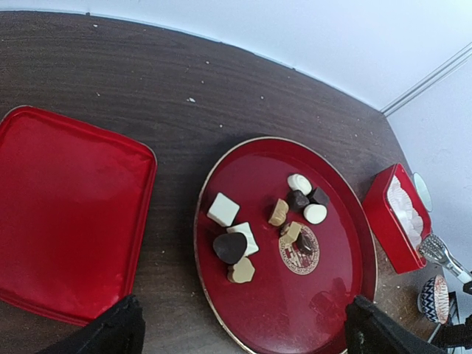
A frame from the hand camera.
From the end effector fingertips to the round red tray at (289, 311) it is 20.0 cm.
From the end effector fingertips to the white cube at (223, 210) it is 16.5 cm.
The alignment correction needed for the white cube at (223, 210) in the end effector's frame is 2.2 cm left and 4.3 cm down.
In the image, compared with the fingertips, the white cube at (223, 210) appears higher.
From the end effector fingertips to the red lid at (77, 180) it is 20.3 cm.
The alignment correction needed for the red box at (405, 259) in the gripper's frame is 31.2 cm right and 20.7 cm down.
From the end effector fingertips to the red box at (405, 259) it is 44.3 cm.
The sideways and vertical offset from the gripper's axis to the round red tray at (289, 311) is 5.3 cm right and 15.6 cm down.
